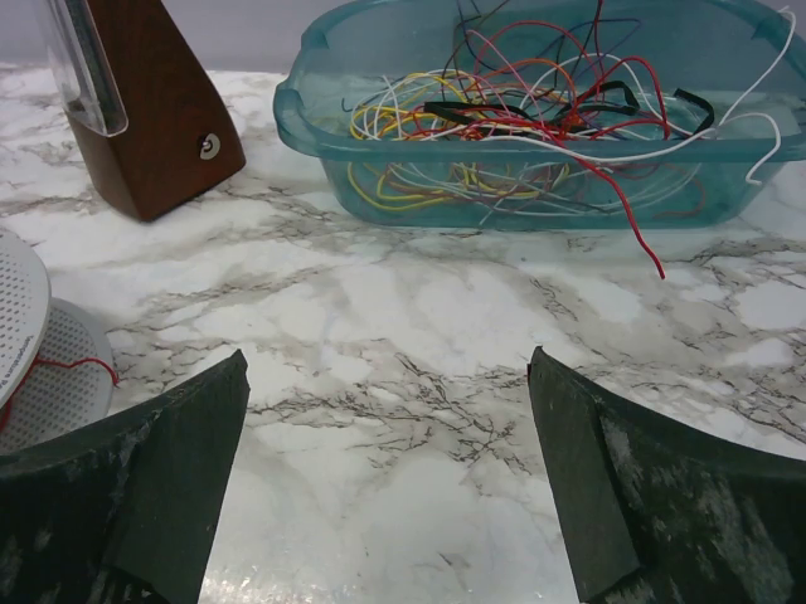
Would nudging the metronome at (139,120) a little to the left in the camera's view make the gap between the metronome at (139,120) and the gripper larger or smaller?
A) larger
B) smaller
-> A)
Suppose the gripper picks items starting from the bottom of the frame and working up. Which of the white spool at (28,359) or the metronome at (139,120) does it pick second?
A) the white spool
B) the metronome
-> B)
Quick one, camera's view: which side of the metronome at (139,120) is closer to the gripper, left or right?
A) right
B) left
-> A)
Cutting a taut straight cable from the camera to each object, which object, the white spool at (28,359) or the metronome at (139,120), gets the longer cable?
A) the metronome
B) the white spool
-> A)
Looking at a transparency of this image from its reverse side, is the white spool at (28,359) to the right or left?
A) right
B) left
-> A)
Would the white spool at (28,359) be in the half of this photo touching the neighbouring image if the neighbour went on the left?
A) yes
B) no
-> A)
